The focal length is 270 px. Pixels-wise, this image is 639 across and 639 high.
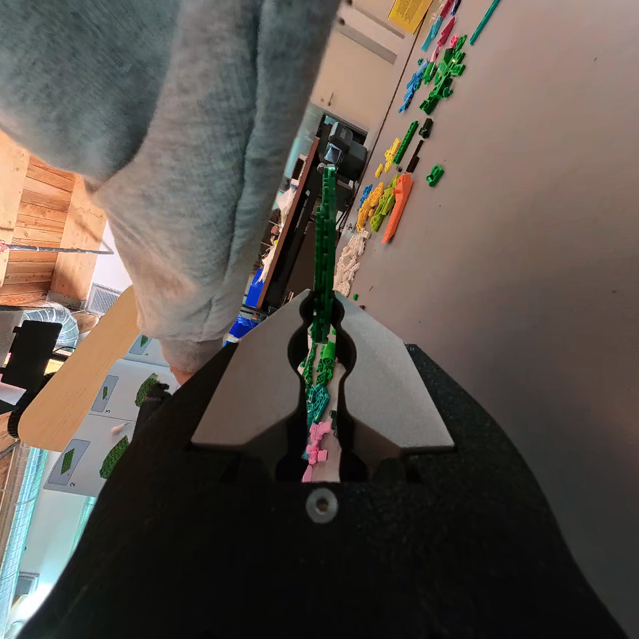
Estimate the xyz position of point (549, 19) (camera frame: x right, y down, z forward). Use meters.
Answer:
(0.134, -0.175, 0.156)

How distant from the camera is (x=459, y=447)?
0.064 meters

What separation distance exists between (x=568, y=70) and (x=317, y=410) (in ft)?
0.997

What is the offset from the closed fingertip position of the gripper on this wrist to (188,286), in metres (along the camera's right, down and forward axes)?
(-0.037, 0.006, -0.078)

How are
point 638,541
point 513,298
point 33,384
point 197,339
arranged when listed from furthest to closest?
point 33,384, point 197,339, point 513,298, point 638,541

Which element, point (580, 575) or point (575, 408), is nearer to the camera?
point (580, 575)

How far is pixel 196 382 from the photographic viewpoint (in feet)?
0.260

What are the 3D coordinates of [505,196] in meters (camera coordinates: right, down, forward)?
(0.098, -0.064, 0.141)

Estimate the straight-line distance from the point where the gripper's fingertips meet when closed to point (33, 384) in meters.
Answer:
0.879

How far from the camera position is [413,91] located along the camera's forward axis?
1.270 ft

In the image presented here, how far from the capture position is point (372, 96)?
3.709 m

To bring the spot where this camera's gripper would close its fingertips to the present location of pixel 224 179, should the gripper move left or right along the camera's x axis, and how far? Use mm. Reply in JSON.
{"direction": "left", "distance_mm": 19}

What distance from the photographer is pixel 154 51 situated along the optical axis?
0.137 ft

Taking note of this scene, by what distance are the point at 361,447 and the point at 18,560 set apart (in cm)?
595.1

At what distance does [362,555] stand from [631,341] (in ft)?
0.300

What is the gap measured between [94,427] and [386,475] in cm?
49.4

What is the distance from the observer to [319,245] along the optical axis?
0.122m

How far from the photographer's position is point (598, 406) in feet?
0.251

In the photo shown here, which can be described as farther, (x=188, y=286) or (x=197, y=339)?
(x=197, y=339)

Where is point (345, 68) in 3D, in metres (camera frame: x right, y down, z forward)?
(0.350, -3.370, 3.593)

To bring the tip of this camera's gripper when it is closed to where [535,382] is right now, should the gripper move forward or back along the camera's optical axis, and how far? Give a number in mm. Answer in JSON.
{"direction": "back", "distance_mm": 57}

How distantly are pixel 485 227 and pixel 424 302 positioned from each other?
5.5 cm

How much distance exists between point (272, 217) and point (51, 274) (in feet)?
10.993

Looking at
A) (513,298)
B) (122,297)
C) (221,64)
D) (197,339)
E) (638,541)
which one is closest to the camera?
(221,64)

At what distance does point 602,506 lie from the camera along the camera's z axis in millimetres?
69

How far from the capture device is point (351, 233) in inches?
18.51

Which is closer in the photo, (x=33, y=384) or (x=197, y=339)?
(x=197, y=339)
